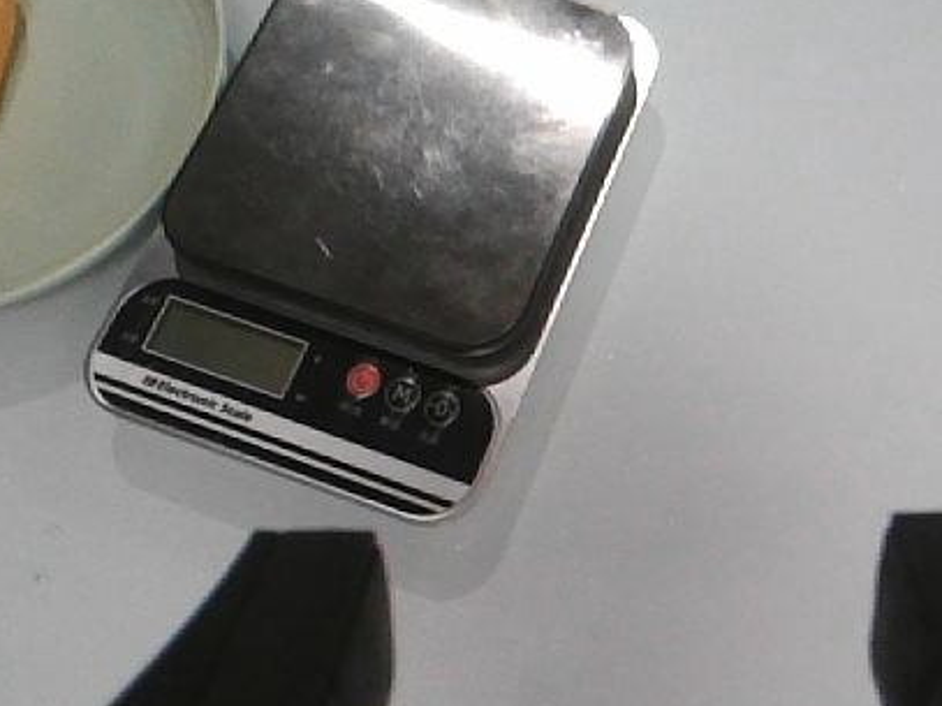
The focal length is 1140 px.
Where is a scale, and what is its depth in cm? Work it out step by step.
Pixel: (387, 193)
Edges: (195, 142), (563, 293)
Span in the image = sqrt((563 - 195)**2 + (293 - 142)**2) = 398 px
Real span ~ 14.1 cm
Distance = focal length * real span / span in the image = 1140 * 14.1 / 398 = 40.4 cm
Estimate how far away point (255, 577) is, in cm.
10.6
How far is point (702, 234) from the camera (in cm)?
42.5
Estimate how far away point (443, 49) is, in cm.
41.4
